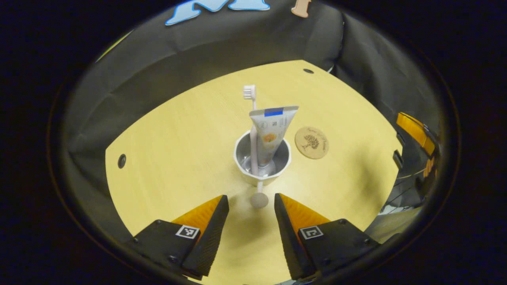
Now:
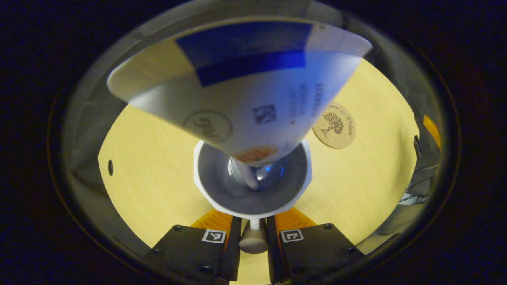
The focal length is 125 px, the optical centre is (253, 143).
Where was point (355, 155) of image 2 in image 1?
[328, 164]
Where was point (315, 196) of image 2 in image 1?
[297, 192]
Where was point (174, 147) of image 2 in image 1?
[191, 150]
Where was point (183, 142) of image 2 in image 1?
[201, 147]
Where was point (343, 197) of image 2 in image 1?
[321, 195]
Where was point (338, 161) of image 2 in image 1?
[314, 167]
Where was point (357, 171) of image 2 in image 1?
[332, 176]
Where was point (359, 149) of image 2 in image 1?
[332, 160]
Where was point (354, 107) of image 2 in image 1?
[329, 131]
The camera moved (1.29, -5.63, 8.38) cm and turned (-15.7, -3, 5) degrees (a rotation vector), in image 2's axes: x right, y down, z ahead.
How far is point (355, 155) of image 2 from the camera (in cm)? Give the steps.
In image 1: (328, 164)
Lens distortion: too large to triangulate
Depth ≈ 17.6 cm
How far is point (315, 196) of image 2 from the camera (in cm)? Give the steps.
In image 1: (297, 192)
Lens distortion: too large to triangulate
Depth ≈ 16.8 cm
